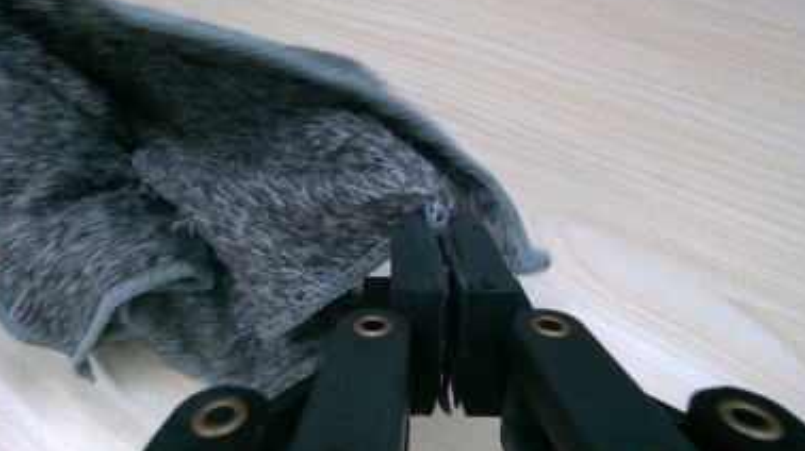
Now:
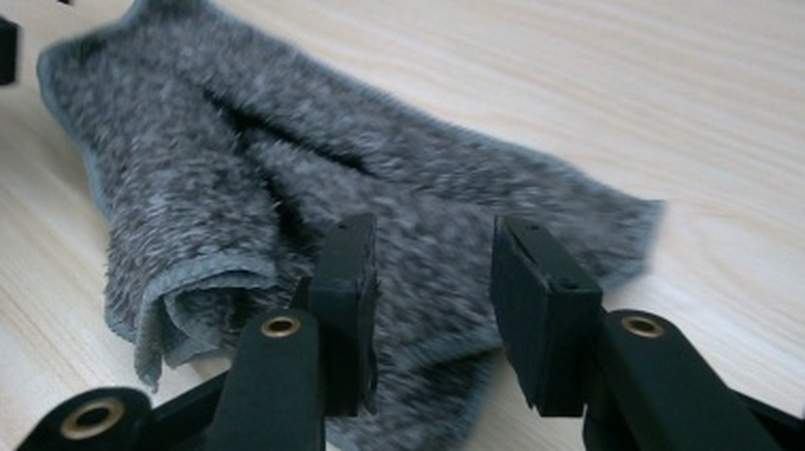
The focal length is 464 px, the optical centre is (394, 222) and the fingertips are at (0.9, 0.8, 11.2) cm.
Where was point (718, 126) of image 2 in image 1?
[583, 146]
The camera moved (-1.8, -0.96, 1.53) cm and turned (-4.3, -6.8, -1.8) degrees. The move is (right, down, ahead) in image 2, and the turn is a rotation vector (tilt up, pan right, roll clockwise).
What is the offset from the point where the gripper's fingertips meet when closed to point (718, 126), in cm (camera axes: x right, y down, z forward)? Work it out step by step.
Match in image 1: (583, 146)
Lens distortion: small
Corrected for the turn = (583, 146) rotated by (4.3, 6.8, 1.8) degrees = (658, 111)
Shift in x = 658 - 718 = -60 px
Pixels from centre = 658 - 394 = 264 px
Depth = (focal length * move right - pixels from centre * move ahead) / shift = (464 * (-1.8) - 264 * 1.53) / (-60) = (-835.2 - 403.92) / (-60) = -1239.12 / (-60) = 20.7 cm
Right of the camera: about 14.7 cm
Down from the camera: about -4.3 cm
Offset = (right, down, depth) - fingertips = (14.7, -4.3, 20.7) - (0.9, 0.8, 11.2) = (13.8, -5.1, 9.5) cm
Would closing now pinch that exact spot? no
